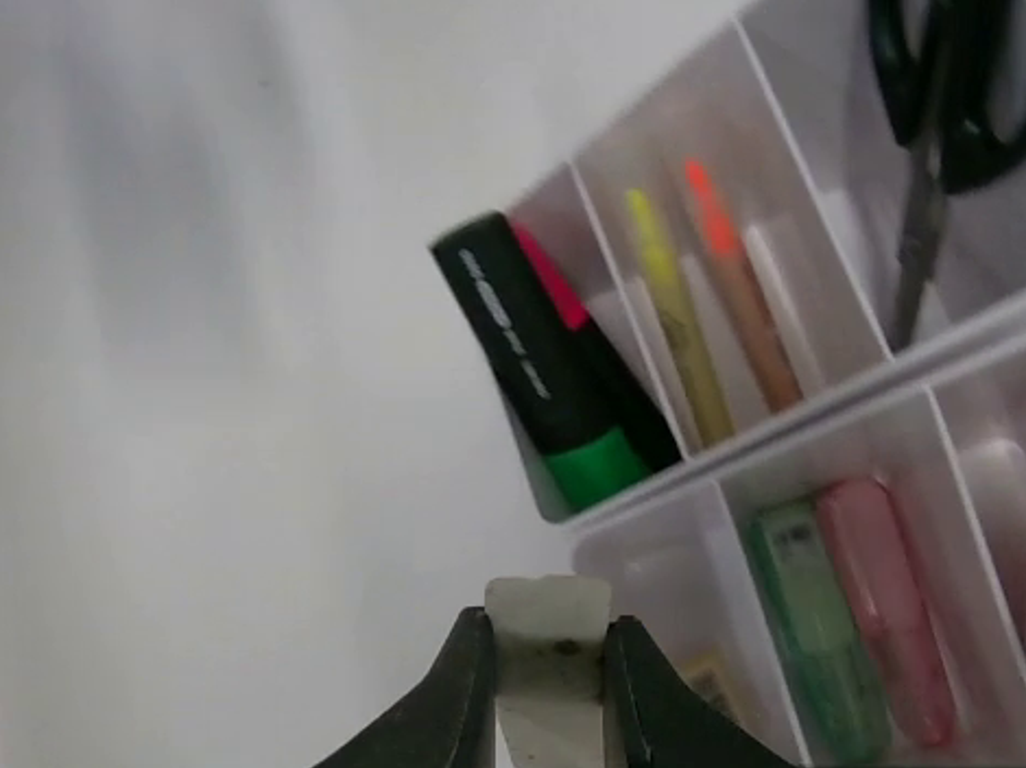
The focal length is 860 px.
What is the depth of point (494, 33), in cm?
35.1
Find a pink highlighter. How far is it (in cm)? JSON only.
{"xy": [856, 518], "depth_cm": 27.1}
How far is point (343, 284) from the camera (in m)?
0.355
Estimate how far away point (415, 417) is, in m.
0.339
